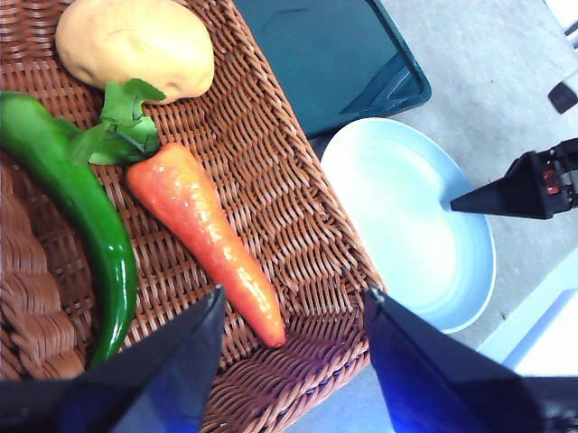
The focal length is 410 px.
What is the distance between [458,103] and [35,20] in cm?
44.7

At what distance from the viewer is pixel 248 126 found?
290 mm

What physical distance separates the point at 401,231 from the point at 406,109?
0.505ft

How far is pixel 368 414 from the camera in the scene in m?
0.052

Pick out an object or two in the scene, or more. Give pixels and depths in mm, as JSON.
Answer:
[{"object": "carrot", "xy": [203, 236], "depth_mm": 244}, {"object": "yellow-brown potato", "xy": [136, 46], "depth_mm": 236}, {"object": "long green pepper", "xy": [77, 203], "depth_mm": 216}]

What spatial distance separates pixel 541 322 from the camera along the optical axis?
433 mm

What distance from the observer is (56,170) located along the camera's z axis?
215 mm

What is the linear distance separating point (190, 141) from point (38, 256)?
0.411ft

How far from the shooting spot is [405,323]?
8.9cm

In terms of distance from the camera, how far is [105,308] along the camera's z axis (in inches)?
8.57

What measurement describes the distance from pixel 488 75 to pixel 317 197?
442mm

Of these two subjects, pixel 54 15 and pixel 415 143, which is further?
pixel 415 143

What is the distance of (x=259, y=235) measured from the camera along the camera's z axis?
0.292 m

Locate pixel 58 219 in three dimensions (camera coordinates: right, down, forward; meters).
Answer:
(-0.135, 0.001, 0.234)

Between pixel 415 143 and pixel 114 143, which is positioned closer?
pixel 114 143

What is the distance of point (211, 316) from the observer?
0.098 m

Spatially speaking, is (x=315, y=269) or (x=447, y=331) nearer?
(x=315, y=269)

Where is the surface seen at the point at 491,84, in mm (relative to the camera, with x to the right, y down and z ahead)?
(273, -186, 576)
